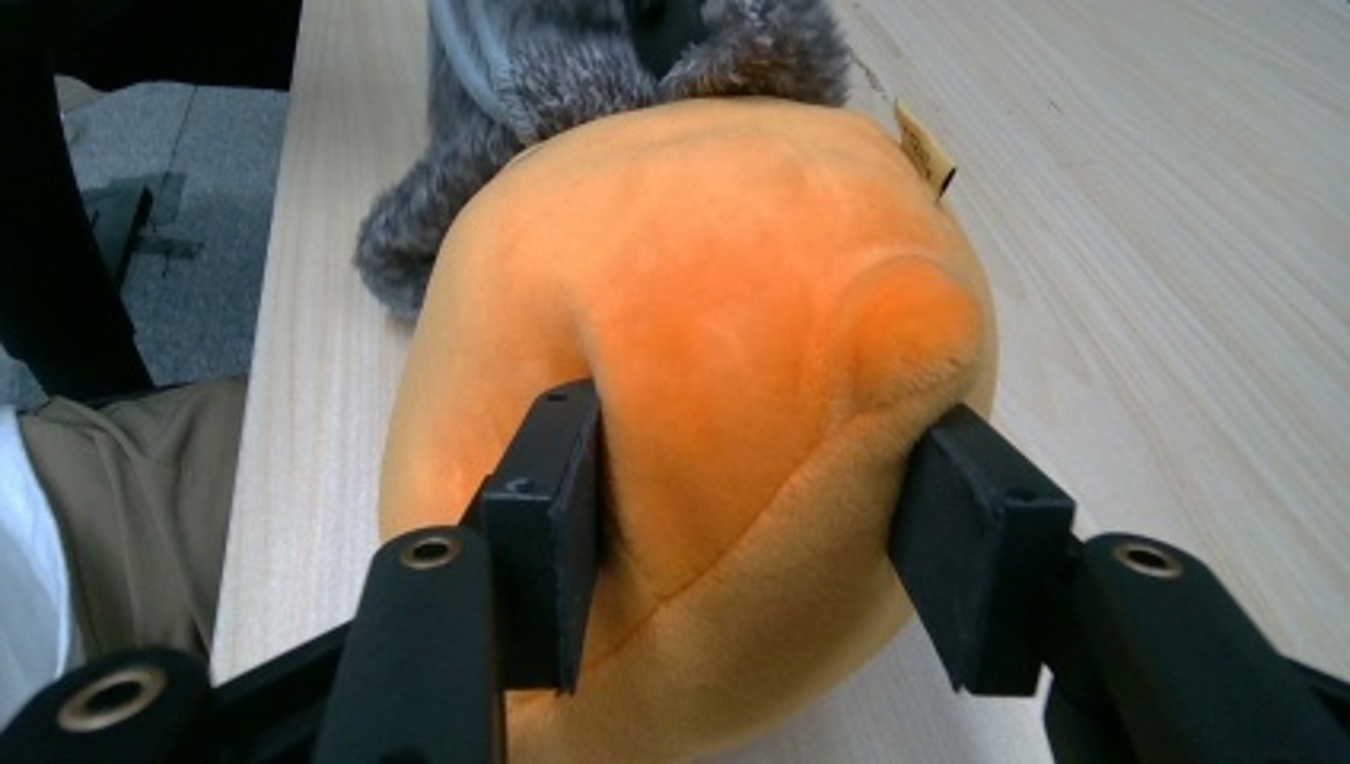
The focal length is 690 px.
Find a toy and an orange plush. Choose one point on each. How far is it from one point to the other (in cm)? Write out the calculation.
Toy: at (536, 68), depth ≈ 15.8 cm
Orange plush: at (711, 256), depth ≈ 8.7 cm
Gap across the image ≈ 6.7 cm
Depth gap = 15.8 - 8.7 = 7.1 cm
Distance = sqrt(gap across the image^2 + depth gap^2) = sqrt(6.7^2 + 7.1^2) = 9.8 cm
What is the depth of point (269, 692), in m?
0.06
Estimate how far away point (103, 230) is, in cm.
113.3
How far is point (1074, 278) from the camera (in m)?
0.25
